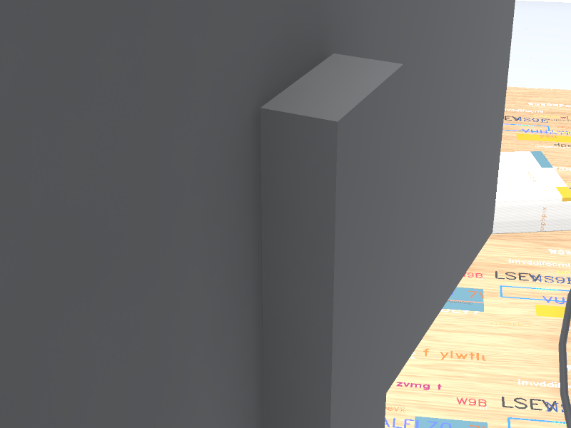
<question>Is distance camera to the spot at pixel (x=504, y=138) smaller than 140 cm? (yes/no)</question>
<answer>yes</answer>
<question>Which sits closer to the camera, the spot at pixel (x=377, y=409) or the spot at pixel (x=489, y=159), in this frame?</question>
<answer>the spot at pixel (x=377, y=409)</answer>
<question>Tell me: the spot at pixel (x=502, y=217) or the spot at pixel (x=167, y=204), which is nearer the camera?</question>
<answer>the spot at pixel (x=167, y=204)</answer>
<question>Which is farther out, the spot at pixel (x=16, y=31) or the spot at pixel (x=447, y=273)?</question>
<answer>the spot at pixel (x=447, y=273)</answer>
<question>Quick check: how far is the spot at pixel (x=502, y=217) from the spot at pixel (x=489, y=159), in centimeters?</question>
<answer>23.0 cm</answer>
